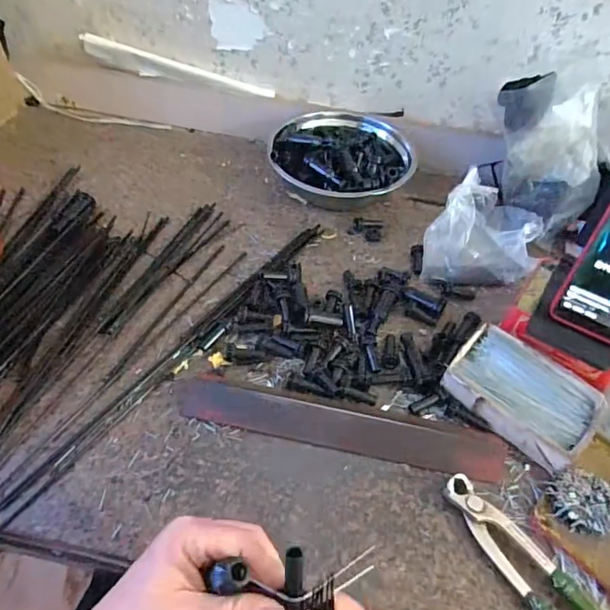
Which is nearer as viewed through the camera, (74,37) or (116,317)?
(116,317)

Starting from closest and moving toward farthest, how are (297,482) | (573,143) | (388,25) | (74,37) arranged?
(297,482), (573,143), (388,25), (74,37)

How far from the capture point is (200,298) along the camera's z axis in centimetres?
54.1

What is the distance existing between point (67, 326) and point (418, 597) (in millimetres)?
409

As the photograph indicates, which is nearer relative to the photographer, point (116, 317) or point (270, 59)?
point (116, 317)

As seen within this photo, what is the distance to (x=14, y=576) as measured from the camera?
872mm

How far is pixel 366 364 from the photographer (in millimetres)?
486

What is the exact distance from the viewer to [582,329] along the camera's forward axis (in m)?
0.464

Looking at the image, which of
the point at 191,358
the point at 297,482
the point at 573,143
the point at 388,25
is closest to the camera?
the point at 297,482

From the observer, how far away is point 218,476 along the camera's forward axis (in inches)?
16.17

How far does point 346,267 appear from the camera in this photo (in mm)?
588

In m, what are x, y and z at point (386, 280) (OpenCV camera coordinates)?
(0.096, -0.028, 0.564)

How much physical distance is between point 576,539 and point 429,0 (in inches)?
25.01

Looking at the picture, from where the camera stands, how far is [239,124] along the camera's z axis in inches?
30.95

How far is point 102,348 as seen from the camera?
0.485m

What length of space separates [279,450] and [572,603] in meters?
0.251

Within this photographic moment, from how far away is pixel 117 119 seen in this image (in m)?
0.785

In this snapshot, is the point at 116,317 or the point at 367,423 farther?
the point at 116,317

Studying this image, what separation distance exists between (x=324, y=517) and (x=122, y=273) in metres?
0.348

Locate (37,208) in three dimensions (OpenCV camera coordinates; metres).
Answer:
(-0.345, -0.125, 0.619)

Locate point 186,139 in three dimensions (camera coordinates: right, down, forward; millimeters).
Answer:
(-187, -262, 760)

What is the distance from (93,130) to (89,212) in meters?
0.213

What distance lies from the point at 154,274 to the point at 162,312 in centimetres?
5.8
